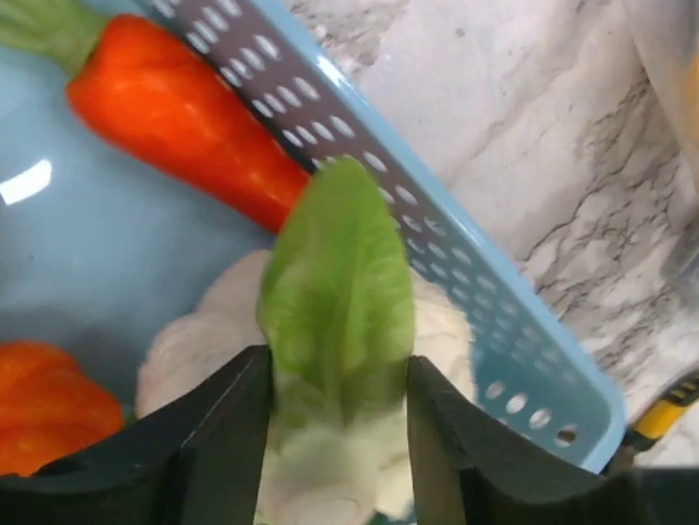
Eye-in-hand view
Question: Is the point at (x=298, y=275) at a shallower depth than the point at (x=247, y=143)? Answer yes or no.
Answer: Yes.

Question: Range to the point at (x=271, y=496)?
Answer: 15.8 centimeters.

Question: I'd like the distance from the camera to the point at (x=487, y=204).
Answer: 27.7 centimeters.

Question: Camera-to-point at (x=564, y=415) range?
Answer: 23.1 centimeters.

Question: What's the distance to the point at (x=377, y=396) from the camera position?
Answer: 14.7 centimeters.

